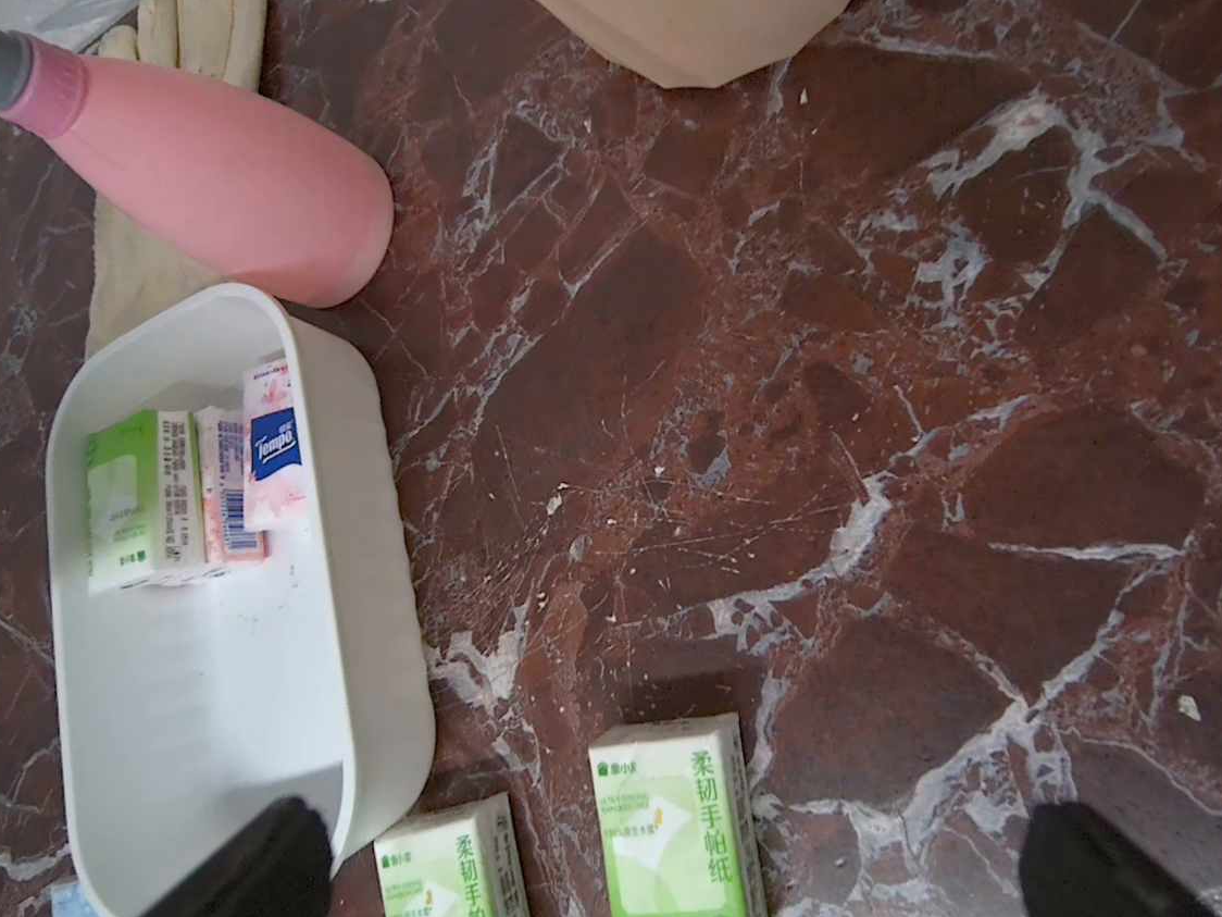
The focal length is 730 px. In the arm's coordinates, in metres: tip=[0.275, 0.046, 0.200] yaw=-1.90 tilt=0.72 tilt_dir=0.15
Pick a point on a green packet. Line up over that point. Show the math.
Green packet: pixel (665, 770)
Spot straight below the gripper: (874, 639)
Error right in the picture ≈ -0.072 m
Error up in the picture ≈ -0.044 m
Picture right, in the arm's axes = (cos(yaw), sin(yaw)) = (cos(-1.90), sin(-1.90)) = (-0.323, -0.946)
Picture up, in the arm's axes = (-sin(yaw), cos(yaw)) = (0.946, -0.323)
Move = error right · picture right + error up · picture up = -0.072 · (-0.323, -0.946) + (-0.044) · (0.946, -0.323) = (-0.018, 0.082) m
Goal = tip + move = (0.275, 0.046) + (-0.018, 0.082) = (0.257, 0.128) m
Length of the move = √((-0.018)² + 0.082²) = 0.084 m
Lined up before the move (within 0.02 m)? 0.084 ≥ 0.02, so no
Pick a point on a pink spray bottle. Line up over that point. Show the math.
Pink spray bottle: pixel (259, 195)
Spot straight below the gripper: (874, 639)
Error right in the picture ≈ -0.247 m
Error up in the picture ≈ 0.171 m
Picture right, in the arm's axes = (cos(yaw), sin(yaw)) = (cos(-1.90), sin(-1.90)) = (-0.323, -0.946)
Picture up, in the arm's axes = (-sin(yaw), cos(yaw)) = (0.946, -0.323)
Move = error right · picture right + error up · picture up = -0.247 · (-0.323, -0.946) + 0.171 · (0.946, -0.323) = (0.242, 0.178) m
Goal = tip + move = (0.275, 0.046) + (0.242, 0.178) = (0.517, 0.224) m
Length of the move = √(0.242² + 0.178²) = 0.300 m
Lined up before the move (within 0.02 m)? 0.300 ≥ 0.02, so no
